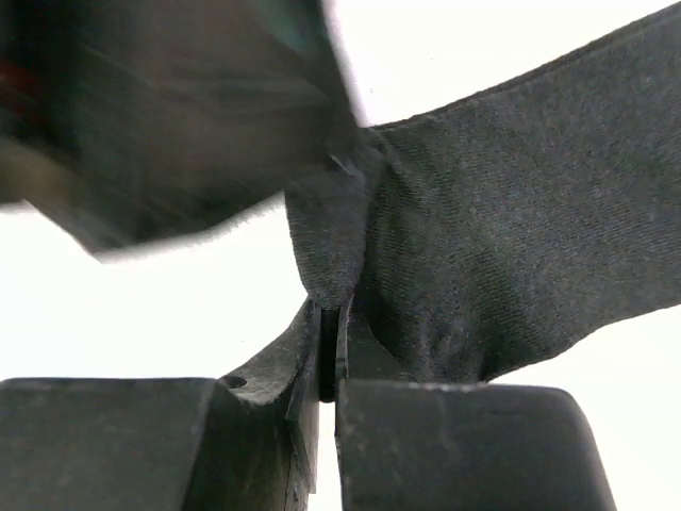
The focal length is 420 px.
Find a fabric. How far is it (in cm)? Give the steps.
Location: (512, 228)
Edges: (472, 96), (573, 344)
Span in the image = sqrt((573 - 472)^2 + (344 - 96)^2) = 268 px
Actual span: about 9.2 cm
Distance from the camera = focal length * actual span / span in the image = 420 * 9.2 / 268 = 14.4 cm
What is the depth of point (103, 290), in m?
0.17
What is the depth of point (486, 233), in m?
0.14
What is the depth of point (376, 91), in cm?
15.0
